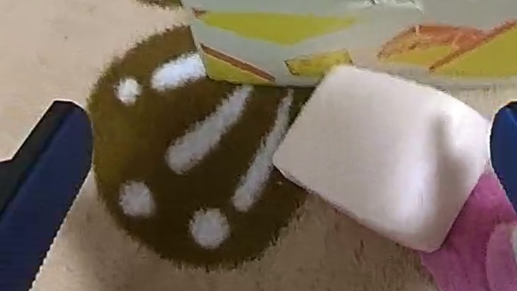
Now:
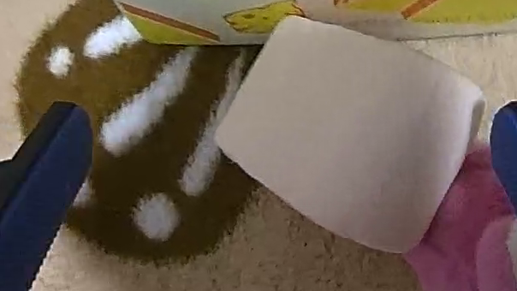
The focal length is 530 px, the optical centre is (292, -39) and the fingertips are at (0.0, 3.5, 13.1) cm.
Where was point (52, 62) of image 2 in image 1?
[121, 91]
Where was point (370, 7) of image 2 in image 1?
[405, 60]
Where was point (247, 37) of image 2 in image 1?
[299, 80]
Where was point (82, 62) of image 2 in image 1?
[149, 92]
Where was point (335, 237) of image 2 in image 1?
[365, 246]
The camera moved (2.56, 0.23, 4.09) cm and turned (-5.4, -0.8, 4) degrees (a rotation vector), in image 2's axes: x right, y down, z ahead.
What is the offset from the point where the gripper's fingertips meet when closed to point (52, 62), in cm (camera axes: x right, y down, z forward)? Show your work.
Same point in image 1: (121, 91)
Lens distortion: too large to triangulate
Estimated depth ≈ 20.3 cm
Right of the camera ≈ -10.0 cm
Down from the camera ≈ 4.3 cm
Offset = (right, down, depth) − fingertips = (-10.0, 4.3, 20.3) − (0.0, 3.5, 13.1) = (-10.0, 0.8, 7.2) cm
Would closing now pinch that exact spot? no
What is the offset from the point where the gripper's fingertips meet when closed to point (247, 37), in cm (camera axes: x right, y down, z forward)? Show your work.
Same point in image 1: (299, 80)
Lens distortion: small
Corrected for the turn = (299, 80) rotated by (5.4, 0.8, -4) degrees = (313, 28)
Disparity in x = 313 − 247 = 66 px
Pixels from centre = 313 − 292 = 21 px
Depth = (focal length × move right − pixels from centre × move ahead) / disparity = (530 × 2.56 − 21 × 4.09) / 66 = (1356.8 − 85.89) / 66 = 1270.91 / 66 = 19.3 cm
Right of the camera = (x − centre x) × depth / focal length = (247 − 292) × 19.3 / 530 = -1.6 cm
Down from the camera = (y − centre y) × depth / focal length = (37 − (-39)) × 19.3 / 530 = 2.8 cm
Offset = (right, down, depth) − fingertips = (-1.6, 2.8, 19.3) − (0.0, 3.5, 13.1) = (-1.6, -0.7, 6.2) cm
Would closing now pinch that exact spot? no
